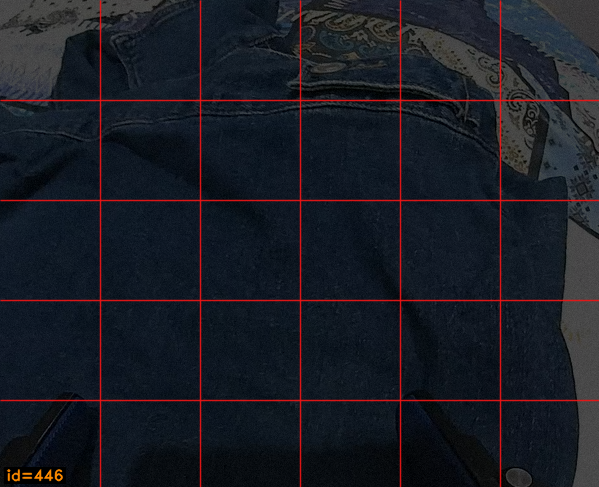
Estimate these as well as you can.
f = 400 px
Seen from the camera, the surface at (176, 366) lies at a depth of 4.9in.
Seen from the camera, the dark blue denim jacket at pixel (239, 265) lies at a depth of 5.7in.
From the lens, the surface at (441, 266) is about 5.1in away.
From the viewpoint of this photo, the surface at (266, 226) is 5.9in away.
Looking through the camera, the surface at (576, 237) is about 6.8in away.
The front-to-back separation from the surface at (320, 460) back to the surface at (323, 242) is 1.6in.
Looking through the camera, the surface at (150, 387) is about 4.8in away.
